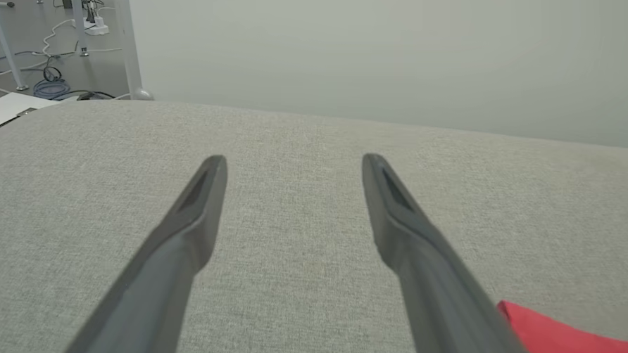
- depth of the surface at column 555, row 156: 41.8 centimetres.
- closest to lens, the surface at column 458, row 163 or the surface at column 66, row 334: The surface at column 66, row 334.
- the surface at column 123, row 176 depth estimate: 28.7 centimetres.
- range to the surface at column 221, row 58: 61.1 centimetres.
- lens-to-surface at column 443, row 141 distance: 40.9 centimetres.
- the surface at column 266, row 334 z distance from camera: 20.3 centimetres.
